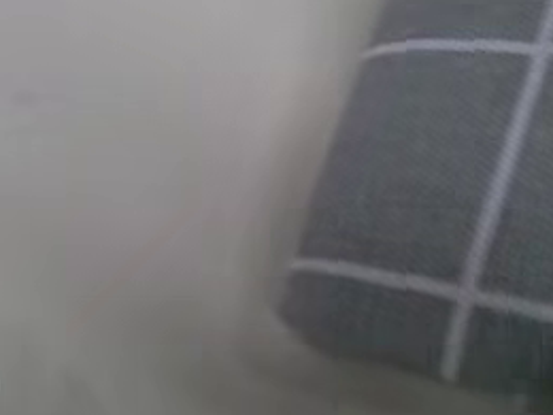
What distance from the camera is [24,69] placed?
159 millimetres

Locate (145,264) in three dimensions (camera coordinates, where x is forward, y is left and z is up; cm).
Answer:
(13.0, 2.0, -0.9)

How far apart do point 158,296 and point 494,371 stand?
5.1 centimetres

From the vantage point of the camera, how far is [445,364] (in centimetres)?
10.6

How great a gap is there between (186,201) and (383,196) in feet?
0.111

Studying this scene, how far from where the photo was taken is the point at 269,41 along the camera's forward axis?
14.9 cm

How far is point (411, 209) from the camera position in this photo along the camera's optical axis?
0.370ft

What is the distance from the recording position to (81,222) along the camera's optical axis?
0.133 metres

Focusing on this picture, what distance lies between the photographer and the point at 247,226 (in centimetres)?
13.0

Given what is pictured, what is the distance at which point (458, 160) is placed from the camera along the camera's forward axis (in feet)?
0.375

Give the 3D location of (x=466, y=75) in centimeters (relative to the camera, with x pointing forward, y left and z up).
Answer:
(12.2, -2.6, 1.8)

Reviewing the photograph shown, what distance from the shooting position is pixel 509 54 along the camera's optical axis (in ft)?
0.399

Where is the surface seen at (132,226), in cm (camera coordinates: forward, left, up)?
(13.2, 2.3, -0.3)

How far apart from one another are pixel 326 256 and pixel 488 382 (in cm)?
2.7

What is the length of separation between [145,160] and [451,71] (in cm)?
5.0

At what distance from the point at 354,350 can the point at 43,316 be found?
1.90 inches

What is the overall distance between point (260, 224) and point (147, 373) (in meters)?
0.028

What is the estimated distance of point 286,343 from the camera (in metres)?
0.122
